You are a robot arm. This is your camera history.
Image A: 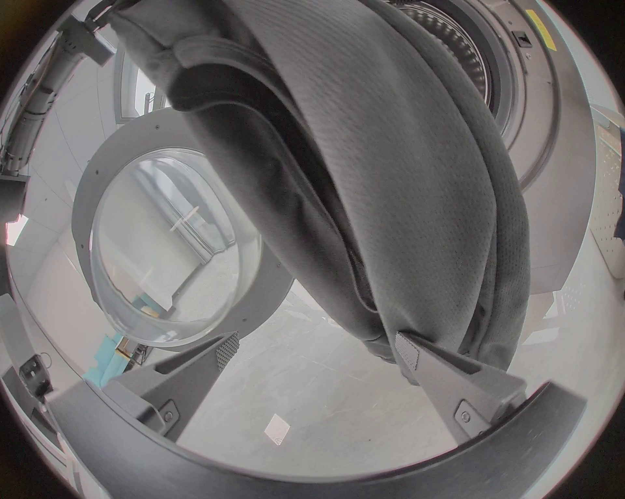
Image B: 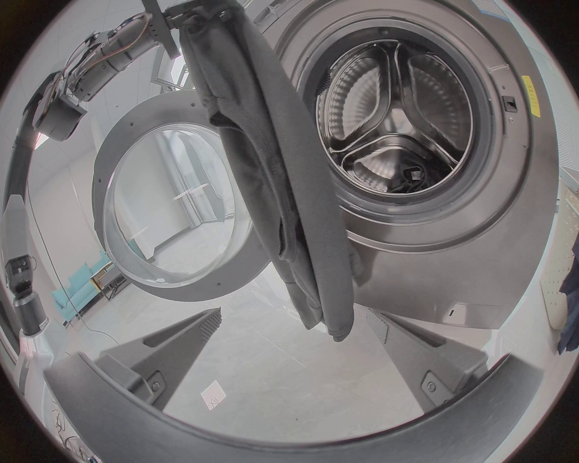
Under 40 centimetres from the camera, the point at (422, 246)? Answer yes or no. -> yes
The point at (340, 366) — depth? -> 29.1 centimetres
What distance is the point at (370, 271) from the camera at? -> 32.6 centimetres
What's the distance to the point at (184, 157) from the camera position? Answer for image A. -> 18.7 centimetres
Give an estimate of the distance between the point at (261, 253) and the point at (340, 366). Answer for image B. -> 33.5 centimetres
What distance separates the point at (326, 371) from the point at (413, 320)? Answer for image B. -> 25.6 centimetres
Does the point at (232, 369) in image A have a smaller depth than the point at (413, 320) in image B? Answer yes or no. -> no
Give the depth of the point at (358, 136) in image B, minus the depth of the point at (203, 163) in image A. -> 24.4 centimetres
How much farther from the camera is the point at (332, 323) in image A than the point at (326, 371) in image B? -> 20.7 centimetres
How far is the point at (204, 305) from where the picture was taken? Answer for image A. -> 24.9 centimetres
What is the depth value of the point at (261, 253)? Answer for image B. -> 33.3 centimetres
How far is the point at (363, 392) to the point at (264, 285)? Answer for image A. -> 32.5 centimetres
